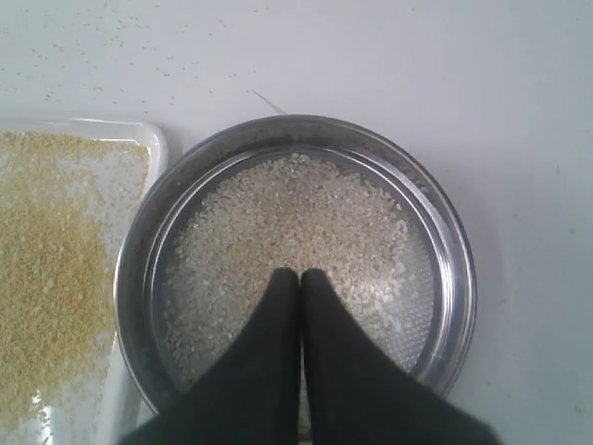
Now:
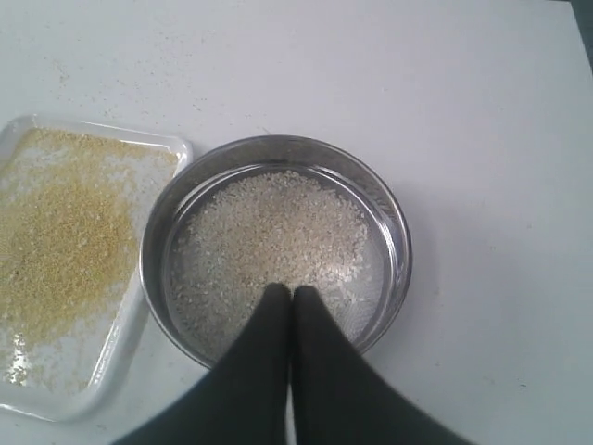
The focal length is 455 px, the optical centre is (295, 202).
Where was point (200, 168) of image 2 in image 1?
[177, 177]
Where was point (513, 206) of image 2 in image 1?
out of view
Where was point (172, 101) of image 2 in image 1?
[131, 67]
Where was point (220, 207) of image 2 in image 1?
[212, 216]
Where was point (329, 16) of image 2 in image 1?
out of view
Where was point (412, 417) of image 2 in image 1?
on the gripper
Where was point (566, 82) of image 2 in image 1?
out of view
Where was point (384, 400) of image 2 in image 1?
on the gripper
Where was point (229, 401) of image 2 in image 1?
on the gripper
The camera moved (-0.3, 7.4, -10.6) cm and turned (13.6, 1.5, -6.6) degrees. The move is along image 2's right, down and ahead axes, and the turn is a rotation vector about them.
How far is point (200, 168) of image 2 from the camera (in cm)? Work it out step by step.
Same point in image 1: (177, 177)
Lens distortion: small
With the camera's turn undone = (177, 177) rotated by (-13.6, -1.5, 6.6) degrees = (160, 271)
Disparity in y = 271 - 168 = 103 px
Pixels from centre = 271 - 202 = 69 px
Depth = (focal length × move down - pixels from centre × move ahead) / disparity = (455 × 7.4 - 69 × (-10.6)) / 103 = (3367 - (-731.4)) / 103 = 4098.4 / 103 = 39.8 cm
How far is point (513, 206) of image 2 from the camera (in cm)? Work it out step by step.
Same point in image 1: out of view, so can't triangulate
Depth by eye ≈ 43.2 cm
